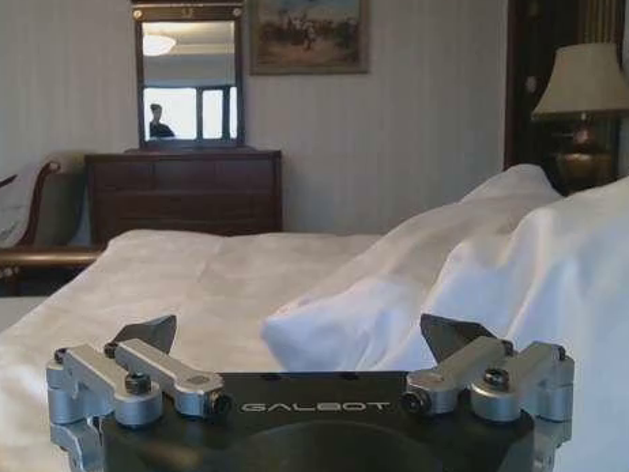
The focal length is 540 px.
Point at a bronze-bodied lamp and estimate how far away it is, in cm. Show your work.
Position in the image: (587, 90)
Opposite edges: (560, 50), (611, 173)
Apparent size = √((611 - 560)² + (173 - 50)²) = 133 px
True size ≈ 59.4 cm
Depth = focal length × true size / apparent size = 540 × 59.4 / 133 = 241.2 cm
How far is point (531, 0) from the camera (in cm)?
340.6
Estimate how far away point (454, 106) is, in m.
3.637
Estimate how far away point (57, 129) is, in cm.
356.5
